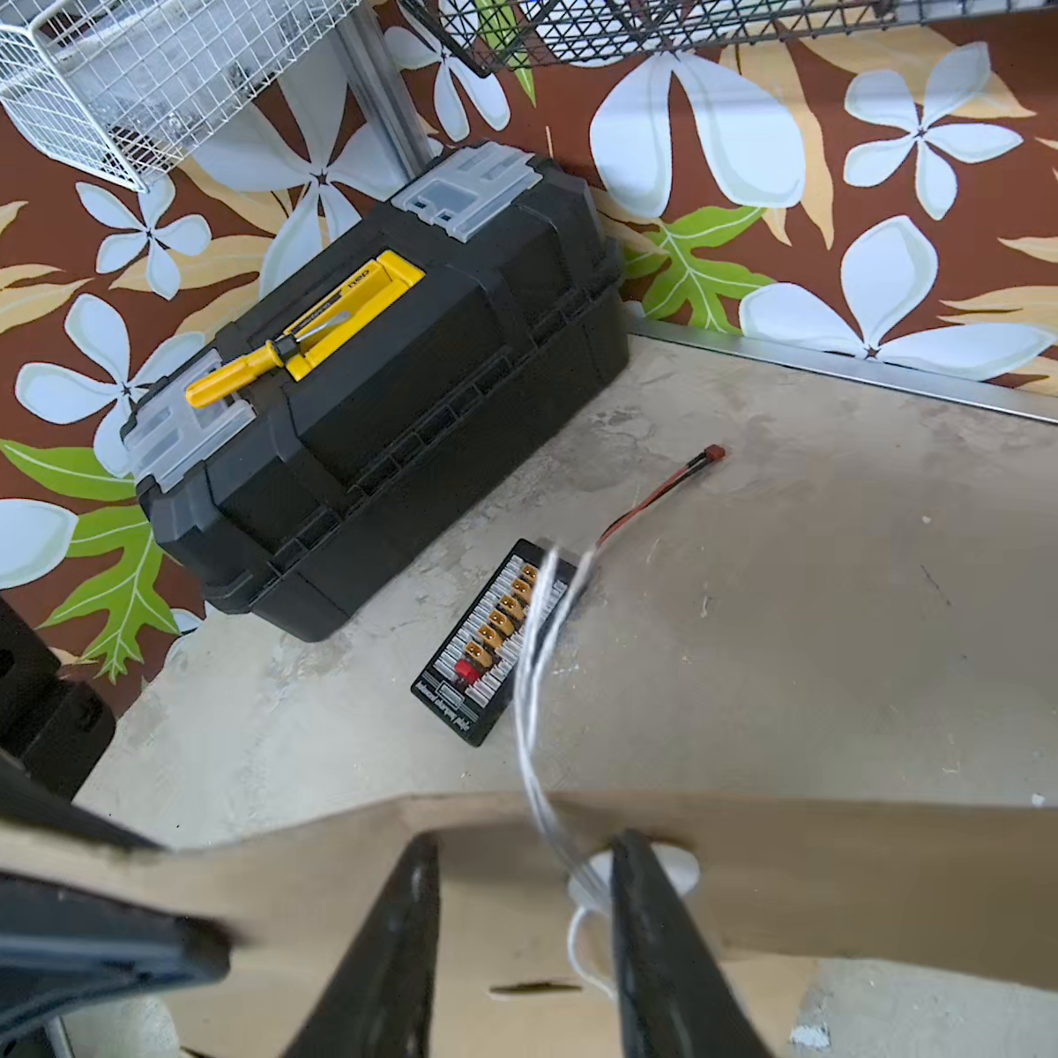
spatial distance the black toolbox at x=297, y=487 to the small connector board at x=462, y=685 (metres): 0.179
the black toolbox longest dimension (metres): 0.386
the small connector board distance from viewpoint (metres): 0.435
